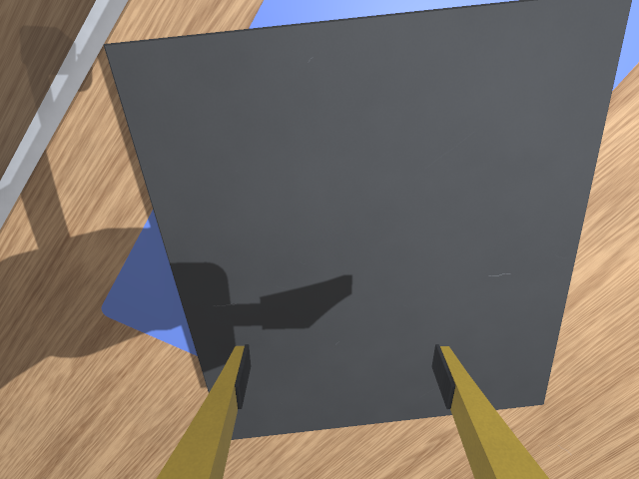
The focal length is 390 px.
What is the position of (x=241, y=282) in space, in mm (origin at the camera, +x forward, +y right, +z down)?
(212, -43, 24)

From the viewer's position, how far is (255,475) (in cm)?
38.8

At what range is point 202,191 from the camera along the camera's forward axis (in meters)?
0.189

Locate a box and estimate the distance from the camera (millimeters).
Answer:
[374,198], 195 millimeters

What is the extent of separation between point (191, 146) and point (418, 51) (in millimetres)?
109

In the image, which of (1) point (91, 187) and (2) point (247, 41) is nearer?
(2) point (247, 41)

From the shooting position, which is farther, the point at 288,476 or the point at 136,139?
the point at 288,476

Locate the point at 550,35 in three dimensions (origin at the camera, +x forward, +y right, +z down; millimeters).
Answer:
(167, 99, -88)

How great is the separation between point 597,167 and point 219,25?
261mm

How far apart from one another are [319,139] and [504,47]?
8.9 centimetres

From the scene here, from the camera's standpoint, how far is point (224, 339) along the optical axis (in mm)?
228

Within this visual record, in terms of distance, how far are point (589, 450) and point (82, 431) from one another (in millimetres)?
494

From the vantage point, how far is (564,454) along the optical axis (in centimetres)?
40.1

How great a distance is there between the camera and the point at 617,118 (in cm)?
25.3

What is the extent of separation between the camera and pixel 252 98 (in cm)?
17.2

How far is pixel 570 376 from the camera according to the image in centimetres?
35.3

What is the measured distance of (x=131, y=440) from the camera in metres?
0.358

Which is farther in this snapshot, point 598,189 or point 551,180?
point 598,189
